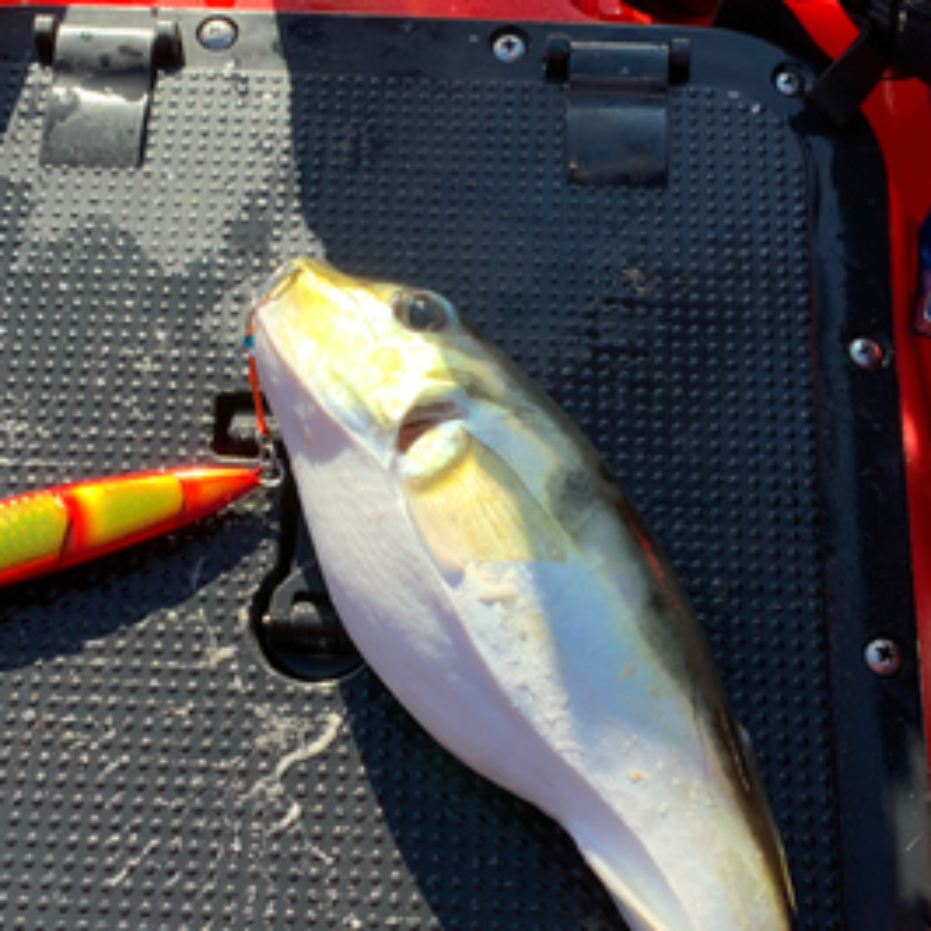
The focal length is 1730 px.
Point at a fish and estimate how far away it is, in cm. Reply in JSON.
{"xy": [558, 694], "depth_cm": 42.5}
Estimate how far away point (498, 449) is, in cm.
43.7
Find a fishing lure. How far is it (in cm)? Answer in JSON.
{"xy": [8, 551], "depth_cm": 46.5}
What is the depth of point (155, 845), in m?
0.455
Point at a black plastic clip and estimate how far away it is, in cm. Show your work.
Location: (302, 607)
Edge pixels: (285, 470), (313, 680)
Apparent span = √((313 − 285)² + (680 − 470)²) = 212 px
True span ≈ 5.8 cm
Distance from the camera = focal length × true span ÷ apparent span = 1730 × 5.8 ÷ 212 = 47.3 cm
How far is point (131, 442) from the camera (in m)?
0.497
